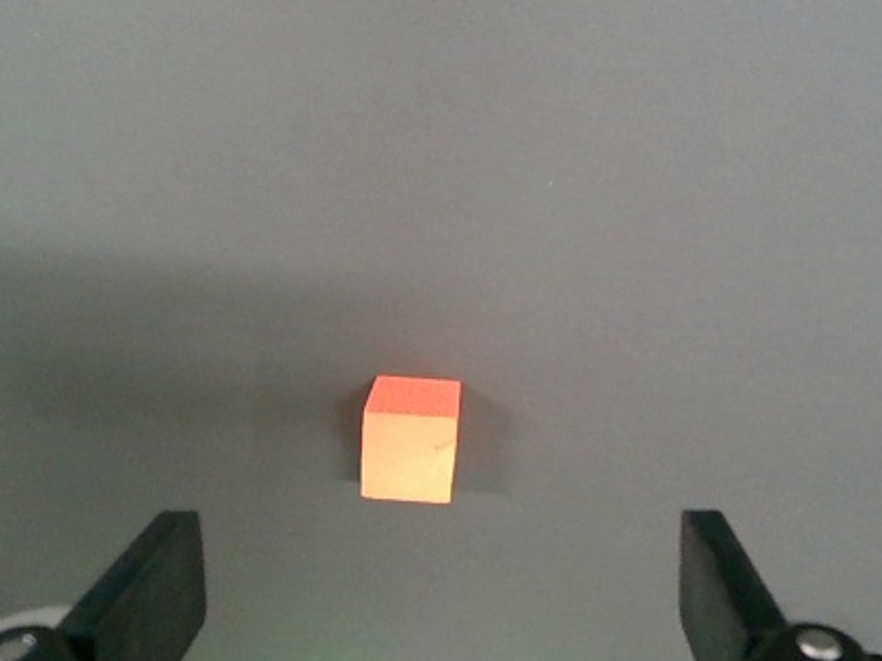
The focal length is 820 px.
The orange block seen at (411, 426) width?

approximately 6.2 cm

